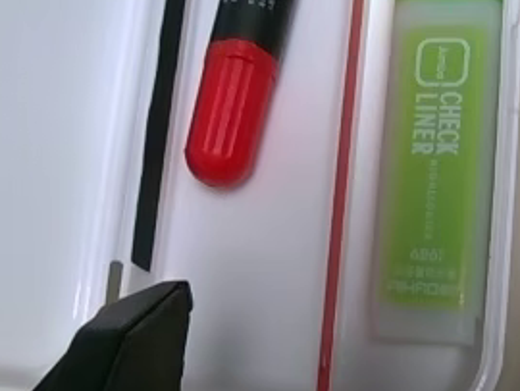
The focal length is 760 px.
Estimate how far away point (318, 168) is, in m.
0.18
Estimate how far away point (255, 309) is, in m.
0.17
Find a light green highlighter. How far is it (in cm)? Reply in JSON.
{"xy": [432, 247], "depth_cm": 16.0}
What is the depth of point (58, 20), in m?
0.17
